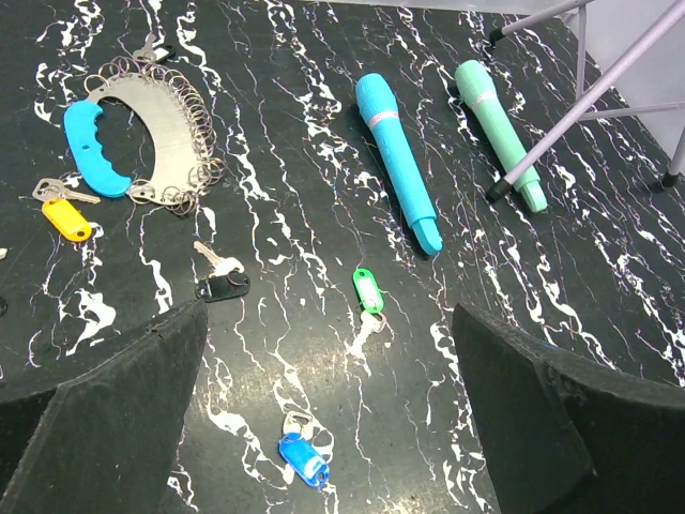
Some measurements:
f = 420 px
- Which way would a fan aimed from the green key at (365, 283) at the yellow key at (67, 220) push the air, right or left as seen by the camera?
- Left
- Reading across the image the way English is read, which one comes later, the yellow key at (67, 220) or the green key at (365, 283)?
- The green key
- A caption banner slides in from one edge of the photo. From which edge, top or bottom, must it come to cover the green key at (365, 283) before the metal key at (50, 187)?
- Bottom
